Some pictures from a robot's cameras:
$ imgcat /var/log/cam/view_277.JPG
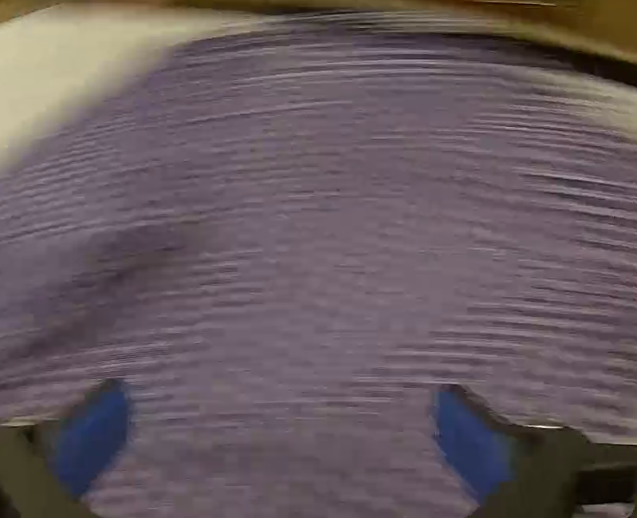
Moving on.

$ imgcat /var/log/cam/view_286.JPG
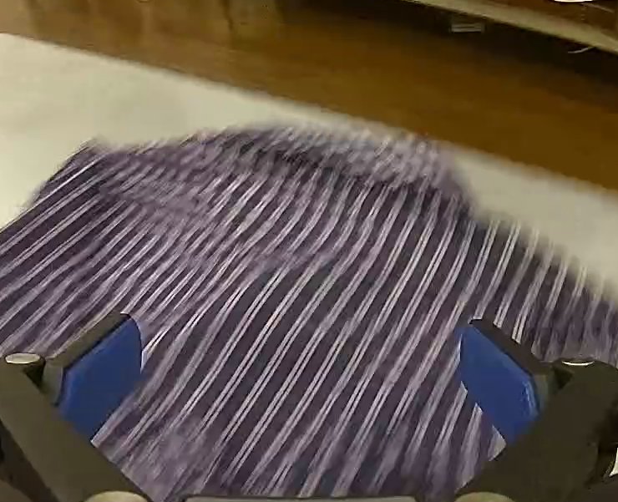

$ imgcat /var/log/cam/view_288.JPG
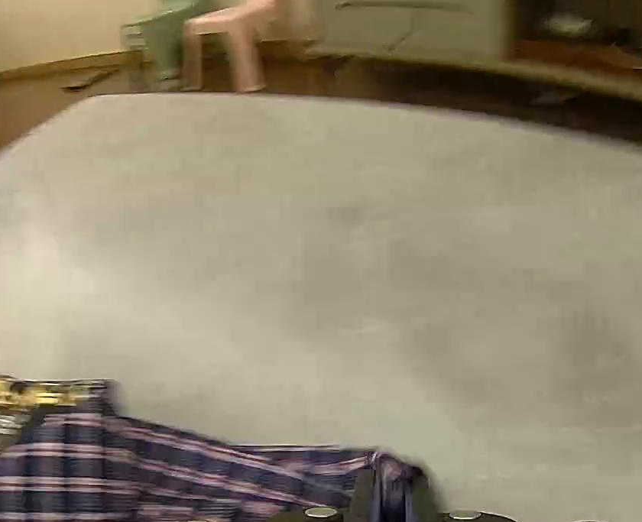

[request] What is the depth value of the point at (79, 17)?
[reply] Around 306.2 centimetres.
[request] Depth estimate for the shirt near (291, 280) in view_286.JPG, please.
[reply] Around 34.1 centimetres.
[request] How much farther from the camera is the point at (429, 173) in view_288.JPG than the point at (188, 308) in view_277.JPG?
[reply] 9.7 centimetres.
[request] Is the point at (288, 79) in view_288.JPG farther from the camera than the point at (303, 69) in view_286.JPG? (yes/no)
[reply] Yes.
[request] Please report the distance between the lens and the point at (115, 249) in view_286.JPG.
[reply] Around 36.3 centimetres.
